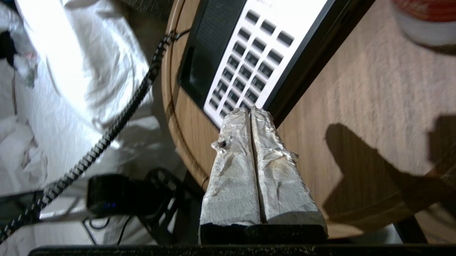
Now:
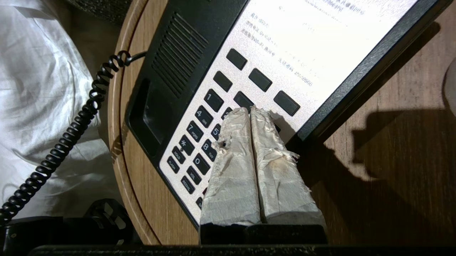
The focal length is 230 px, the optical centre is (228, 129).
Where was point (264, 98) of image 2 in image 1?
[271, 38]
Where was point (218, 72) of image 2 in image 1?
[242, 27]
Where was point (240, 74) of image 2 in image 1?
[255, 26]
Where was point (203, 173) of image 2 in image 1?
[235, 102]
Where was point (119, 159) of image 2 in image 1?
[172, 119]
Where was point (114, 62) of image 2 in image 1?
[167, 42]
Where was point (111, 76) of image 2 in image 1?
[162, 55]
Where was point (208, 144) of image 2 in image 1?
[237, 80]
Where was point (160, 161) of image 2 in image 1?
[204, 104]
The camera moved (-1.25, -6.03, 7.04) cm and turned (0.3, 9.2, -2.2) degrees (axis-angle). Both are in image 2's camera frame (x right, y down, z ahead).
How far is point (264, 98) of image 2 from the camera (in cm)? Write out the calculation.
Match in image 1: (271, 38)
Lens distortion: small
With the camera's turn undone = (271, 38) rotated by (-0.3, -9.2, 2.2) degrees = (237, 42)
Shift in y = 42 - 98 = -56 px
Pixels from centre = 42 - 129 = -87 px
Depth = (focal length · move down - pixels from centre · move ahead) / shift = (230 · (-6.03) - (-87) · 7.04) / (-56) = (-1386.9 - (-612.48)) / (-56) = -774.42 / (-56) = 13.8 cm
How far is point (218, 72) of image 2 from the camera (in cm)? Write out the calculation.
Match in image 1: (242, 27)
Lens distortion: small
With the camera's turn undone = (242, 27) rotated by (-0.3, -9.2, 2.2) degrees = (209, 28)
Shift in y = 28 - 72 = -44 px
Pixels from centre = 28 - 129 = -101 px
Depth = (focal length · move down - pixels from centre · move ahead) / shift = (230 · (-6.03) - (-101) · 7.04) / (-44) = (-1386.9 - (-711.04)) / (-44) = -675.86 / (-44) = 15.4 cm
